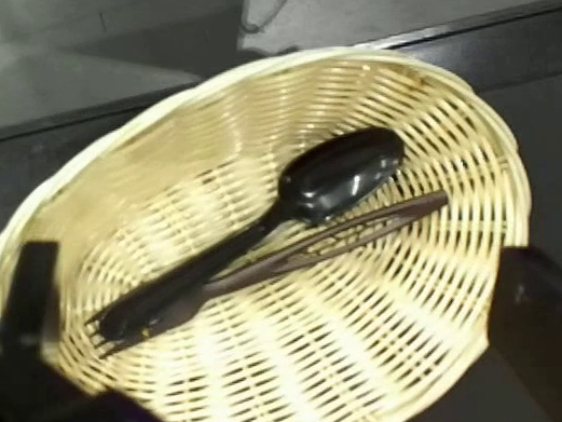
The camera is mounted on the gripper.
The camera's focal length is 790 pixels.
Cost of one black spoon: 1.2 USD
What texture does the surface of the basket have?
The basket has a woven, wicker-like texture.

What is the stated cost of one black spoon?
1.2 USD

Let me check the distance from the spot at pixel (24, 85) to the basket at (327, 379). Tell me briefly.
Approximately 33.7 inches.

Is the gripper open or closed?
The gripper is open.

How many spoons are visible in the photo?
There is one spoon.

